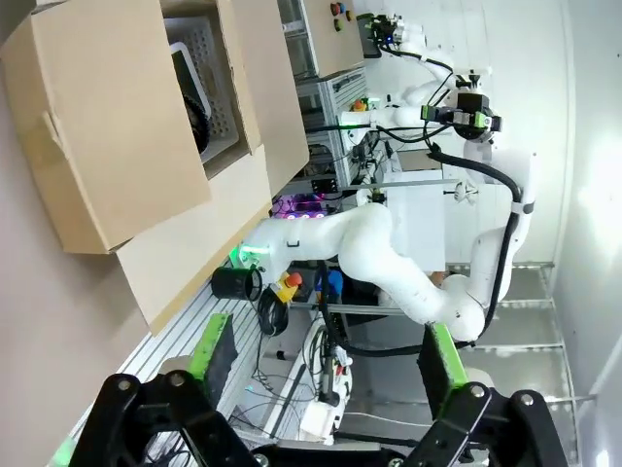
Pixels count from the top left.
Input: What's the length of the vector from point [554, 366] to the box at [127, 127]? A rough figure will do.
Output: 339 cm
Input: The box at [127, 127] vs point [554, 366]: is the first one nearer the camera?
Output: yes
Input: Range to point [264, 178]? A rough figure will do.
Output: 61 cm
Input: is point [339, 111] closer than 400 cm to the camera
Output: yes
